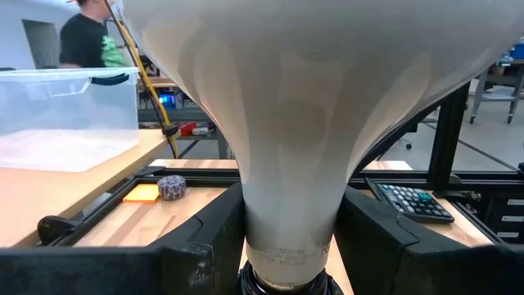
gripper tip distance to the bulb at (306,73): 6.6 cm.
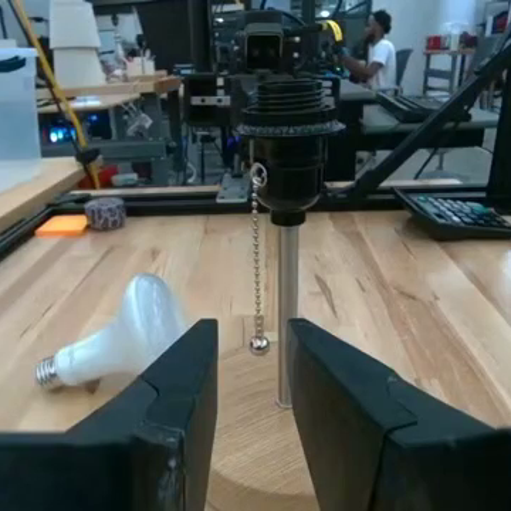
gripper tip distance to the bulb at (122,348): 25.3 cm.
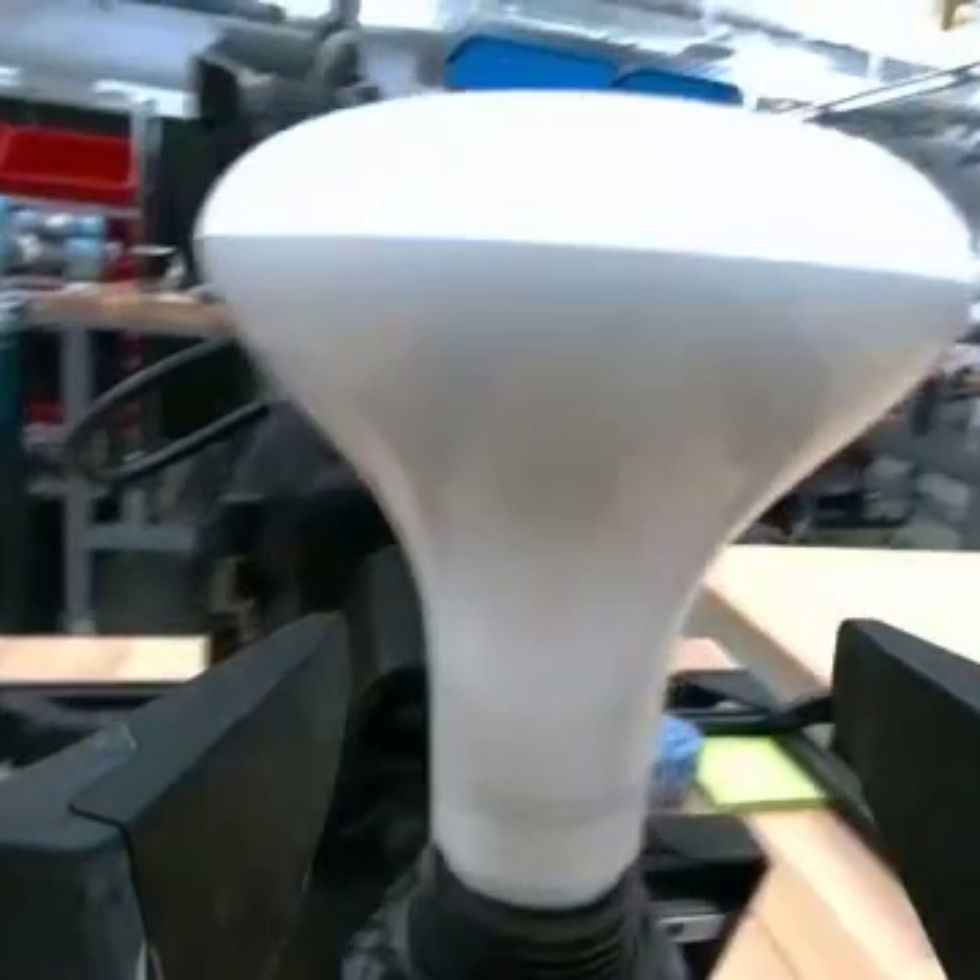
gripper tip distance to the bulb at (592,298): 4.5 cm.
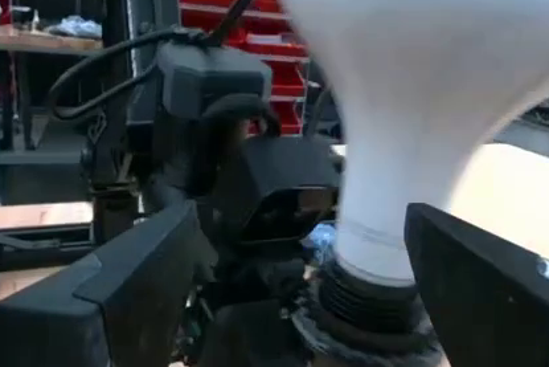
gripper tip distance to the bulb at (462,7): 6.2 cm.
